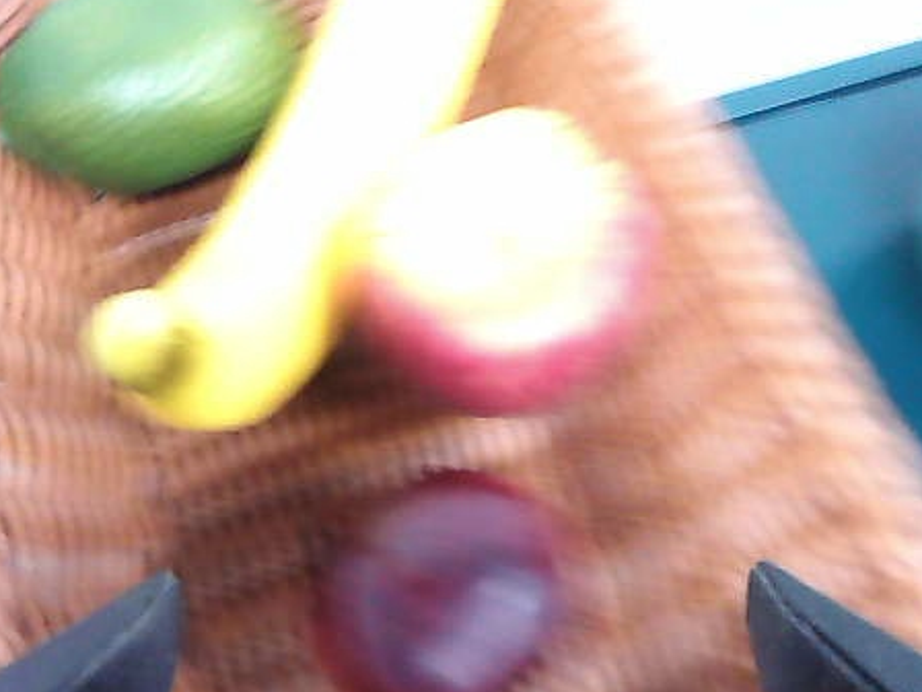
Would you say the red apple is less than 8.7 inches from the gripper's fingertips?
Yes.
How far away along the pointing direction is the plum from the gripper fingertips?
Close to 2.1 inches.
